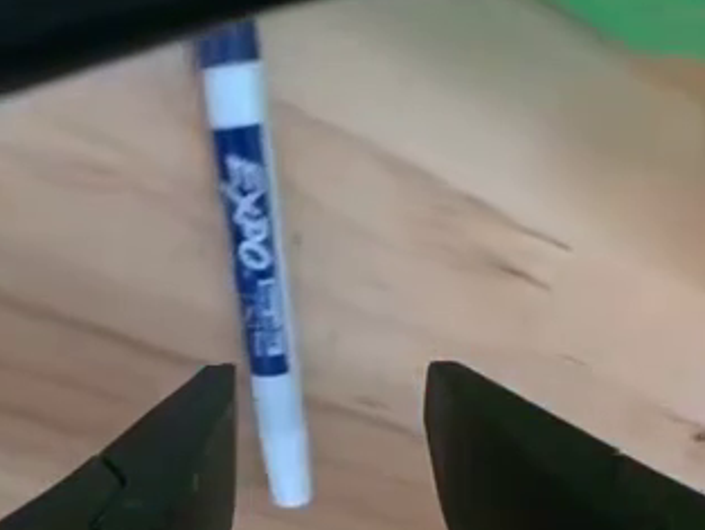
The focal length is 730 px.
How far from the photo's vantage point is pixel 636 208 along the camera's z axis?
0.185 meters

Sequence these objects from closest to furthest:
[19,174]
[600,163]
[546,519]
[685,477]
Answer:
[546,519], [19,174], [600,163], [685,477]

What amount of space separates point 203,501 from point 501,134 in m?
0.116

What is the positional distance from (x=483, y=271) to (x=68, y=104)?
0.316ft

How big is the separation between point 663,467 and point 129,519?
181 millimetres

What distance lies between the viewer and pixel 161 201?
5.43 inches

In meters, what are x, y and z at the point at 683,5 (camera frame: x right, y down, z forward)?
(0.056, -0.044, 0.131)

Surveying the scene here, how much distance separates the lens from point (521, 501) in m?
0.078

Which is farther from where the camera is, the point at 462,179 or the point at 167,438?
the point at 462,179

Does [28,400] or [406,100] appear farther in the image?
[406,100]

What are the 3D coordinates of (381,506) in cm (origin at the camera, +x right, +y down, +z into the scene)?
(0.6, 5.6, 17.1)

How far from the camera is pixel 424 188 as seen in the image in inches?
6.31

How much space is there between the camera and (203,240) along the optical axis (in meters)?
0.143

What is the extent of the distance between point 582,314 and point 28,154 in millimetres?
132

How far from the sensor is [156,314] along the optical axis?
0.465 feet

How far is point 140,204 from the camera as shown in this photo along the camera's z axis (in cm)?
13.6

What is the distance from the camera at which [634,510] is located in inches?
2.60

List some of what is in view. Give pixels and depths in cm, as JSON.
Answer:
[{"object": "blue cap", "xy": [228, 46], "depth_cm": 13.1}]
